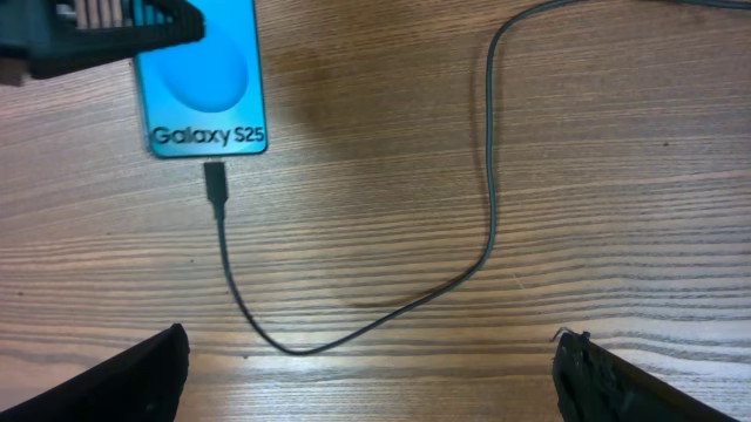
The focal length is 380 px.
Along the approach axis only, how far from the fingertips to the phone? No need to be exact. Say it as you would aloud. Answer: one hundred forty-six millimetres
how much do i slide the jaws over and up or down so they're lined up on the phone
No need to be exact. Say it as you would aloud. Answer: left ninety-five millimetres / up forty-nine millimetres
